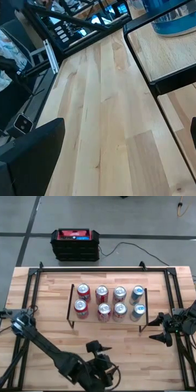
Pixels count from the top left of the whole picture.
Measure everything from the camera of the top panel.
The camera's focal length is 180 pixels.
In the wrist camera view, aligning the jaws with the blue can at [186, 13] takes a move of 3.7 centimeters to the right and 6.7 centimeters up.
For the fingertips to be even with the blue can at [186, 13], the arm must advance 3.3 centimeters.
